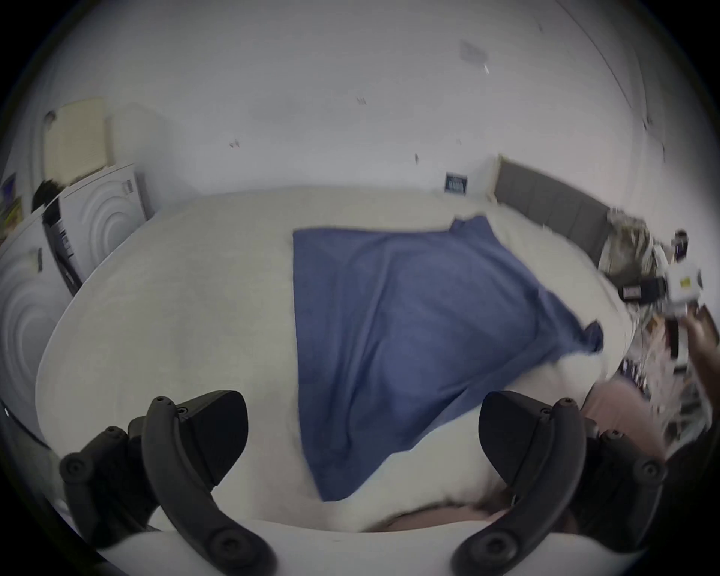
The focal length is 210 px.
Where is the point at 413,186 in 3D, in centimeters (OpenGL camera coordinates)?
(31.3, 61.2, -115.8)

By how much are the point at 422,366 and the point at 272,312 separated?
230mm

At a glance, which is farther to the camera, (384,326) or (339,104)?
(339,104)

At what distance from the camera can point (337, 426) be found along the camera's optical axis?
195 mm

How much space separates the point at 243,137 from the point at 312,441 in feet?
4.036

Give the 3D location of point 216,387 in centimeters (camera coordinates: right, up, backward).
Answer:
(-17.5, -12.1, -20.4)

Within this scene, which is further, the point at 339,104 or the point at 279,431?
the point at 339,104

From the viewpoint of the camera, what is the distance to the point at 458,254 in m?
0.482

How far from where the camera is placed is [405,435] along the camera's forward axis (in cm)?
19.3

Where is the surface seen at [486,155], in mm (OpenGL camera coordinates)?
(844, 894, -1084)

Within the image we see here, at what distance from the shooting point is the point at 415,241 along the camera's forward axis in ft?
1.664

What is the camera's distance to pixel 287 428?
0.187 meters

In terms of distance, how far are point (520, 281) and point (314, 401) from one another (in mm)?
510

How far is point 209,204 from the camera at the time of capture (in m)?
0.727

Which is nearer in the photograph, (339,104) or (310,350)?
(310,350)

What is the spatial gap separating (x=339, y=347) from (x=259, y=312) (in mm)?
137

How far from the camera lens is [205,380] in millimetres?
207

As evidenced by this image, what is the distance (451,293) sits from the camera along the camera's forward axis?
0.378m

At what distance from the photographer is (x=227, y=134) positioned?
2.479ft

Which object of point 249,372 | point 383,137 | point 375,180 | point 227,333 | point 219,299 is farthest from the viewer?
point 375,180

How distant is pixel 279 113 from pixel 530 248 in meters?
1.243

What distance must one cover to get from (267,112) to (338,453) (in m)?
1.256

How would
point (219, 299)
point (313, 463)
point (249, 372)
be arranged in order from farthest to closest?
point (219, 299), point (249, 372), point (313, 463)
